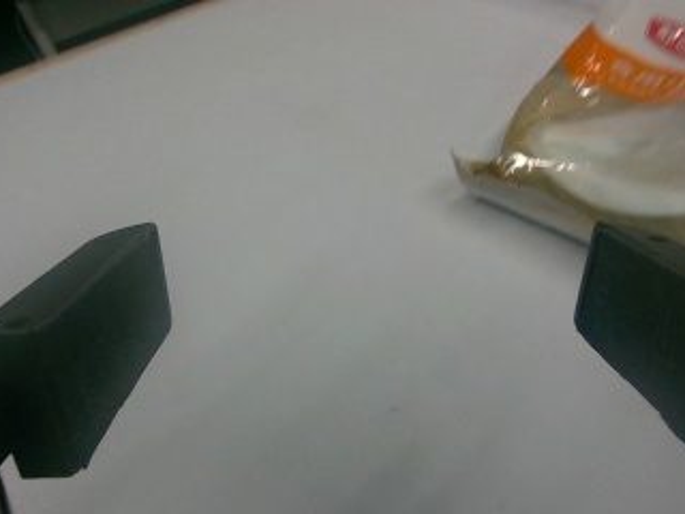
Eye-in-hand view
How far away from the viewer does the spot at pixel (31, 390) sit? Use cm.
=> The camera is 6.2 cm from the spot at pixel (31, 390).
Does this frame include the snack packet? (yes/no)
=> yes
